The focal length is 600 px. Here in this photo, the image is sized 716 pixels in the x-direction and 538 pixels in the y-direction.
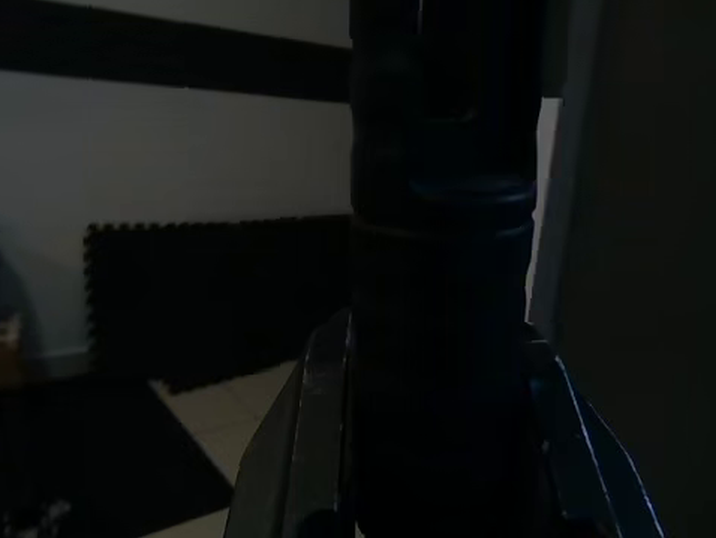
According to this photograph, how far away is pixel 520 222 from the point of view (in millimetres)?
66

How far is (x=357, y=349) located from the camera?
0.239ft

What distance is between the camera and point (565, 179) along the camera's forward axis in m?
0.983

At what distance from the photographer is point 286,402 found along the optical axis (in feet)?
0.256

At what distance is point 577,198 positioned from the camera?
1.002 metres

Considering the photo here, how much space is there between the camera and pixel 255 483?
0.224ft

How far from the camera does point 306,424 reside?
71mm

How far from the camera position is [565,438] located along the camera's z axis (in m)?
0.069

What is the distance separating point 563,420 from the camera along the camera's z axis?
7.1cm
